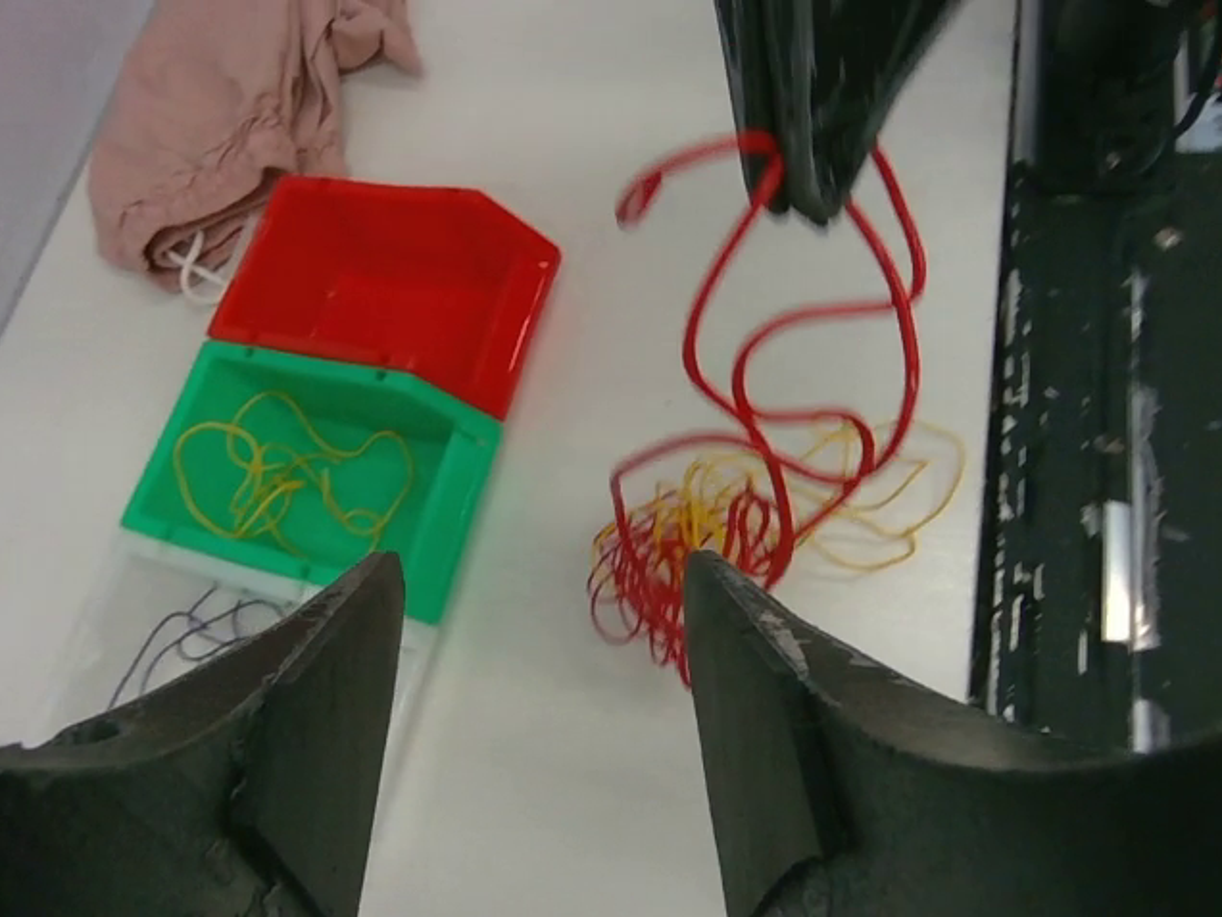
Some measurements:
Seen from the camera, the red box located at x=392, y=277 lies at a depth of five hundred seventy millimetres.
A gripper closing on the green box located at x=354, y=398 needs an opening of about one hundred nineteen millimetres.
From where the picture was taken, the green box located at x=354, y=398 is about four hundred eighty millimetres away.
